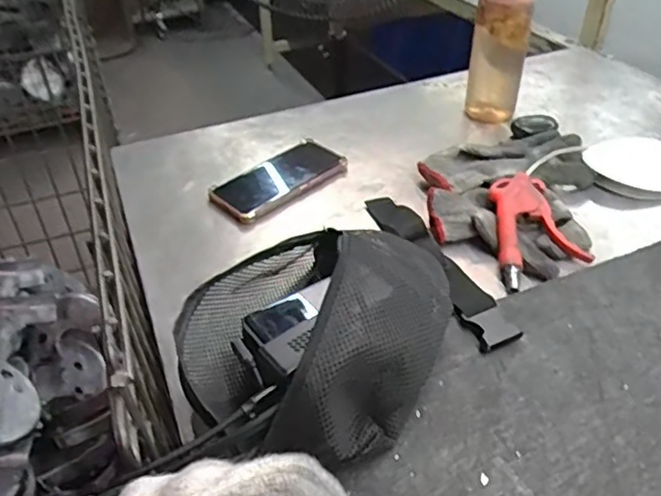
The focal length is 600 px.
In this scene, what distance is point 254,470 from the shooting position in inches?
10.81

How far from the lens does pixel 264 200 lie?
0.70 m

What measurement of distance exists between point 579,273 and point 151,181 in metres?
0.50

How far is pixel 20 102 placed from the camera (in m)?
2.21

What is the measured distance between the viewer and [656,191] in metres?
0.70

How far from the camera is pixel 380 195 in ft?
2.36

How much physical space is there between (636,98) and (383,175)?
43.8 centimetres

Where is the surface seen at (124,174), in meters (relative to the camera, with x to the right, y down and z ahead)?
(-0.257, -0.091, 0.750)

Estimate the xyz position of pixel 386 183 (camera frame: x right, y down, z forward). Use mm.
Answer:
(67, -79, 728)

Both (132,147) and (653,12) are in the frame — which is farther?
(653,12)

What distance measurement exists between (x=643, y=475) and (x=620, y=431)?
1.41 inches

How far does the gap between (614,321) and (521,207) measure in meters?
0.15

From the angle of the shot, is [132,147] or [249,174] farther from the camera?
[132,147]

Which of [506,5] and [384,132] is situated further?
[384,132]

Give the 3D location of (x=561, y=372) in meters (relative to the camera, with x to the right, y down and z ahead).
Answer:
(0.191, 0.103, 0.497)

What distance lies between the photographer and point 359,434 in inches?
16.69

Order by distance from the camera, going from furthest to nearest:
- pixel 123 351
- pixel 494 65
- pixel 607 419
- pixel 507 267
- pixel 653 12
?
pixel 653 12, pixel 494 65, pixel 507 267, pixel 607 419, pixel 123 351

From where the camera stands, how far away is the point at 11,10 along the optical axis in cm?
167.3

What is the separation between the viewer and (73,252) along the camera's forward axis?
1.37 metres

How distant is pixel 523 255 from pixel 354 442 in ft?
0.91

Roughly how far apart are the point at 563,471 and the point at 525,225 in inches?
10.83

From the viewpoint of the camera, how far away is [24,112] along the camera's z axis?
2.28 m

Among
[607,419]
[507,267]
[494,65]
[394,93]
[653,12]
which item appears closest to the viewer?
[607,419]
